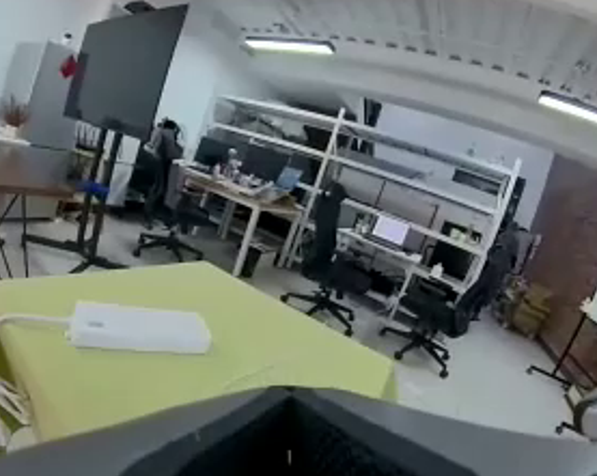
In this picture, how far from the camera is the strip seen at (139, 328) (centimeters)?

46.0

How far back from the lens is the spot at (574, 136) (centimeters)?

294.0

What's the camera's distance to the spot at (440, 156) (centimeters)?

339.4

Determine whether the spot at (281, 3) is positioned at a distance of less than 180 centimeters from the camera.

no

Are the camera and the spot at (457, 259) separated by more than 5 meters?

no

